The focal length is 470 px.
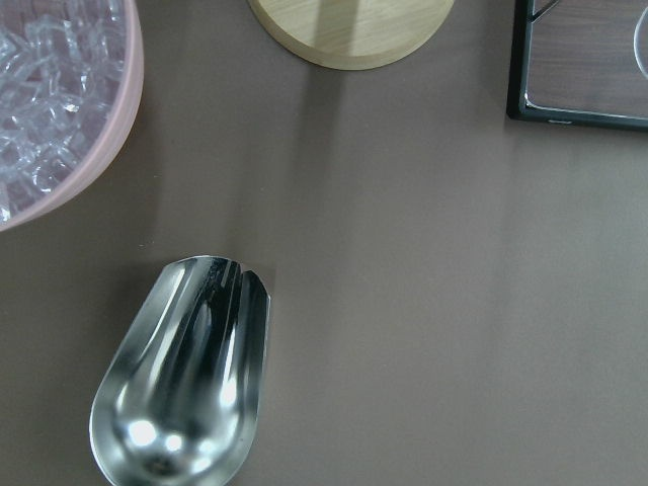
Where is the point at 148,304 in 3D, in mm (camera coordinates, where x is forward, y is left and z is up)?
(293, 111, -39)

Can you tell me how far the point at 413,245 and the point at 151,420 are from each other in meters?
0.203

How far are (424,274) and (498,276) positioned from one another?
0.171 feet

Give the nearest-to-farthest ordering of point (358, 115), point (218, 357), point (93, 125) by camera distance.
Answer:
point (93, 125)
point (218, 357)
point (358, 115)

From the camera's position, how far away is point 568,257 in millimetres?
329

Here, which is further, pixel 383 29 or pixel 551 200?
pixel 551 200

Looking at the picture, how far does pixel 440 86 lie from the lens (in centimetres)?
32.1

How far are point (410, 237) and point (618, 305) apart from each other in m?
0.157

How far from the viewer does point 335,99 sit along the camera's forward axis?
31.7 cm

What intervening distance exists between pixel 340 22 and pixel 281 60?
0.148 ft

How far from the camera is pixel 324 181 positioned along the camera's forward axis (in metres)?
0.318

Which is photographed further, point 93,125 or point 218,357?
point 218,357

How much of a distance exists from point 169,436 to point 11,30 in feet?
0.844

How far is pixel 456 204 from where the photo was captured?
1.061 ft

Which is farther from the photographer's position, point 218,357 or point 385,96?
point 385,96

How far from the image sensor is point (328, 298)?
1.052 ft

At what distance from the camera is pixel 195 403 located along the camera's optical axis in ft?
0.964

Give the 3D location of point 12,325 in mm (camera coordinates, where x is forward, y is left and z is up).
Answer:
(309, 207, -56)

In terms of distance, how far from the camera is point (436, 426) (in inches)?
12.88

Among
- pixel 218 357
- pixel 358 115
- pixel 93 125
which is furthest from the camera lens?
pixel 358 115

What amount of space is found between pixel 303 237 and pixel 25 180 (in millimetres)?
162

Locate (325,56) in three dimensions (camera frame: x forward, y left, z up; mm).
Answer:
(308, 0, 122)

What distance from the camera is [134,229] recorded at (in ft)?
1.023
